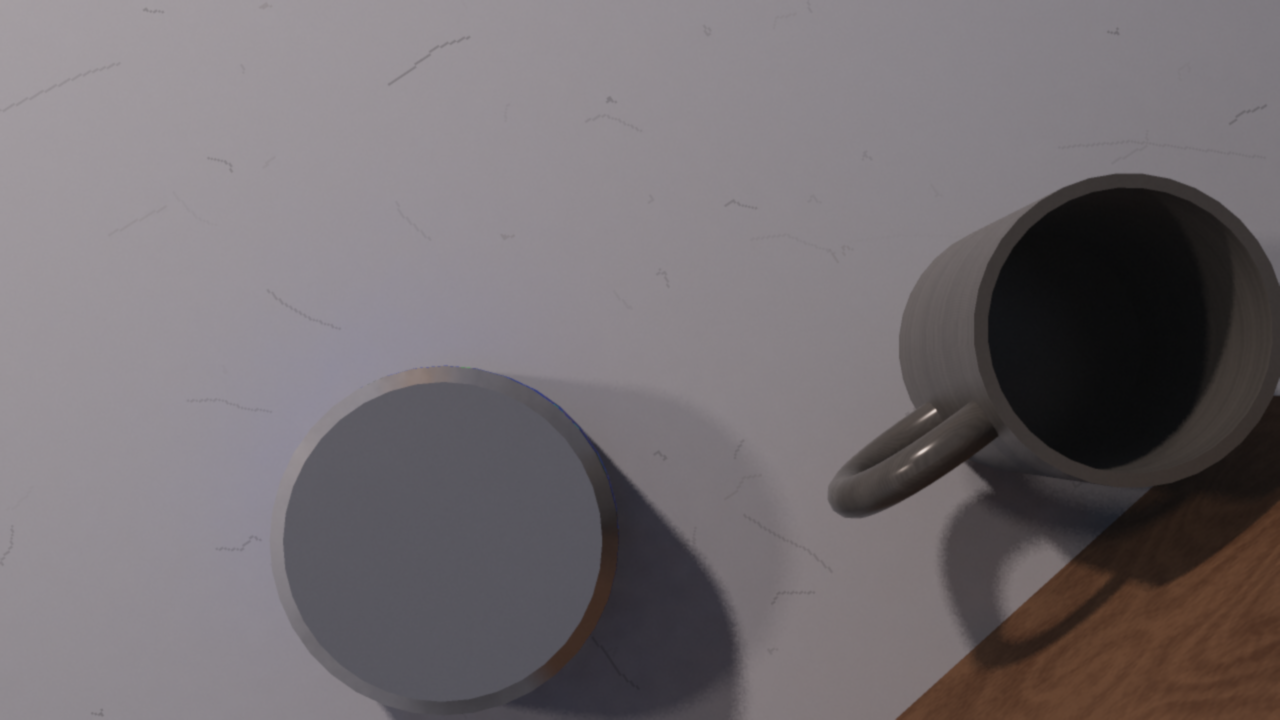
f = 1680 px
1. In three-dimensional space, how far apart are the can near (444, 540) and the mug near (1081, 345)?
17.3 cm
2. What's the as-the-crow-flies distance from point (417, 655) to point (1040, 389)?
17.4 cm
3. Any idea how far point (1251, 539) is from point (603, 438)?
16.5 cm
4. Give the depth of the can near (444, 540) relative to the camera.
40.7 cm
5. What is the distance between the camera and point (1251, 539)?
35.5 cm
